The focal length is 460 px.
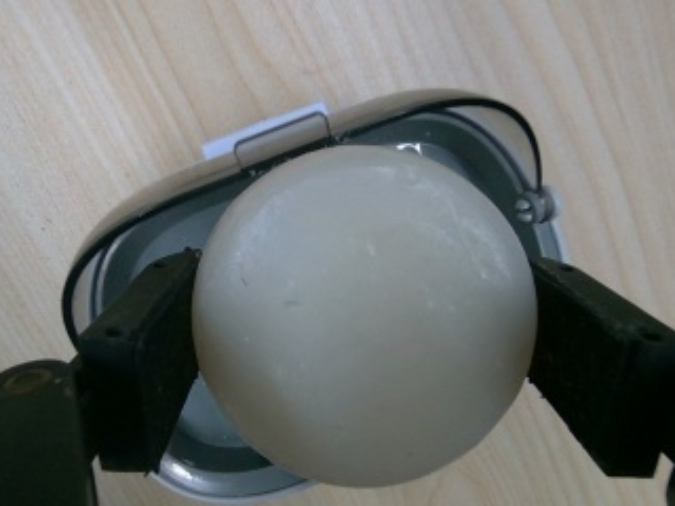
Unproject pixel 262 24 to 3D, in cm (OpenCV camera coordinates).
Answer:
(-2.5, -7.5, 14.9)

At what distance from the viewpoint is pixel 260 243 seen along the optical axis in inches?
2.99

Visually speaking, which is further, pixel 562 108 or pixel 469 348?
pixel 562 108

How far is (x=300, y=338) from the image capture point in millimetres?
77

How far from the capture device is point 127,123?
14.5cm

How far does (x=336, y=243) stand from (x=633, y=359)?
0.047 m

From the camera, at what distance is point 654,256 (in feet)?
0.625

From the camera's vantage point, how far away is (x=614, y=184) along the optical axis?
0.597 ft

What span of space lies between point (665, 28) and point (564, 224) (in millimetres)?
81

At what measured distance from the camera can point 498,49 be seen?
0.165 meters

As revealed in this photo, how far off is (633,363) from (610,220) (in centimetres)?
13.6

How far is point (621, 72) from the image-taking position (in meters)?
0.175

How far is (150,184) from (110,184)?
1.3 cm

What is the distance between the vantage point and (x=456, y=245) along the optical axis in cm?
7.7

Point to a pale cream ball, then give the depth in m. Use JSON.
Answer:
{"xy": [365, 310], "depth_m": 0.077}

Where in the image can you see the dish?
[458, 121]

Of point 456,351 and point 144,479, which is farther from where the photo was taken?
point 144,479

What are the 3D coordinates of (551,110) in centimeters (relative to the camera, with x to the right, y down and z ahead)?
(7.9, -5.3, 17.3)

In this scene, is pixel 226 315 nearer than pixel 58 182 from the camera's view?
Yes
